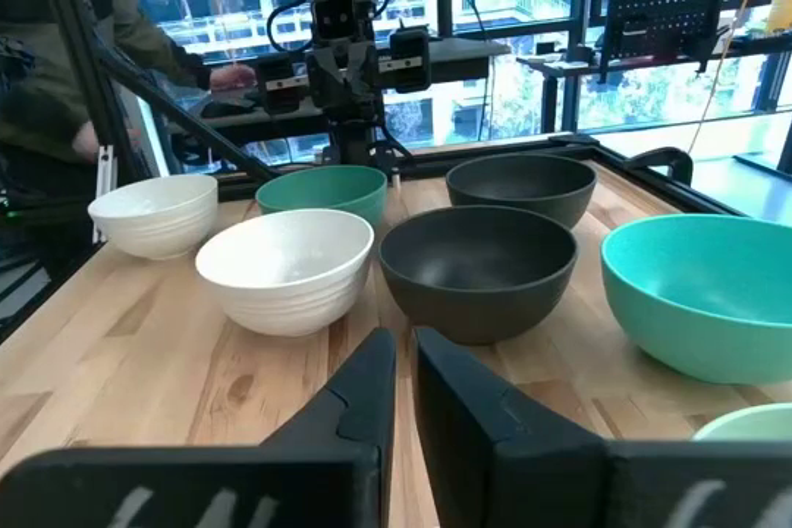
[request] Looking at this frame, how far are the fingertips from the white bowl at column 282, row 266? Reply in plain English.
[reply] Close to 0.380 meters.
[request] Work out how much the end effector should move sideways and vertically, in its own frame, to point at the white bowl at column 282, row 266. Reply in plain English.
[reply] Move 0.089 meters to the left and 0.113 meters down.
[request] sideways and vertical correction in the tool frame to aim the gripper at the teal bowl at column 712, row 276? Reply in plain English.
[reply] The alignment correction needed for the teal bowl at column 712, row 276 in the gripper frame is 0.259 meters to the right and 0.080 meters down.
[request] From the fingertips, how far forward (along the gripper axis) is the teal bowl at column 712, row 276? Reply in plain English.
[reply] Roughly 0.243 meters ahead of the tips.
